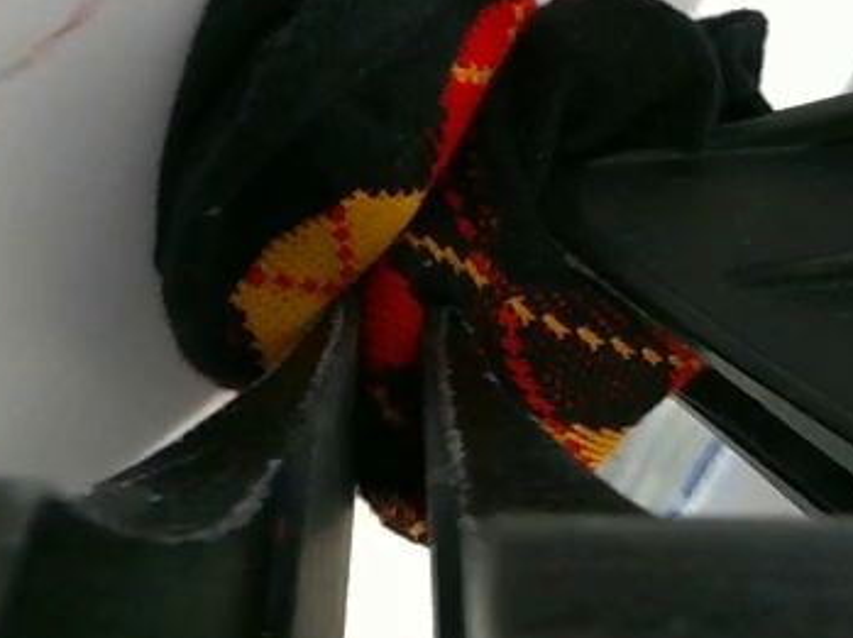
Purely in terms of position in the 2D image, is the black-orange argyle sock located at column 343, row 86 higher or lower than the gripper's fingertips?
higher
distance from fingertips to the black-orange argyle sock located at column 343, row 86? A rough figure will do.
roughly 2 inches
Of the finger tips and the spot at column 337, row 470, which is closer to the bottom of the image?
the spot at column 337, row 470
